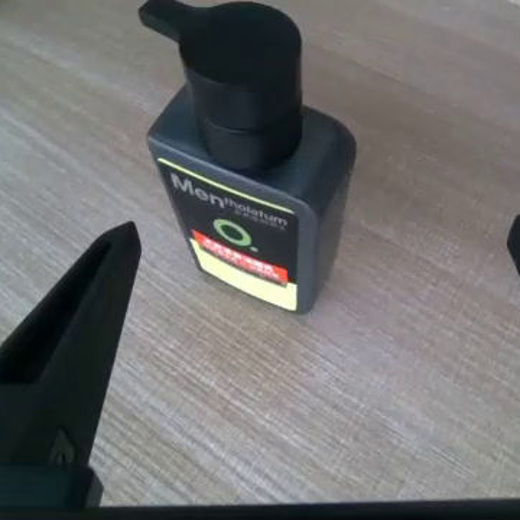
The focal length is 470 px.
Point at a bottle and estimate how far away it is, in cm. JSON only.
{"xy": [253, 153], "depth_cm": 13.5}
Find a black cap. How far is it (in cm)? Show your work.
Pixel: (237, 38)
Edge pixels: (191, 92), (300, 37)
Size in the image = sqrt((300 - 191)^2 + (92 - 37)^2) = 122 px
Physical size: about 3.1 cm
Distance = focal length * physical size / size in the image = 470 * 3.1 / 122 = 11.9 cm
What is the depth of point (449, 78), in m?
0.316
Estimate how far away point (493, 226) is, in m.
0.258
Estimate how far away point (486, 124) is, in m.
0.297
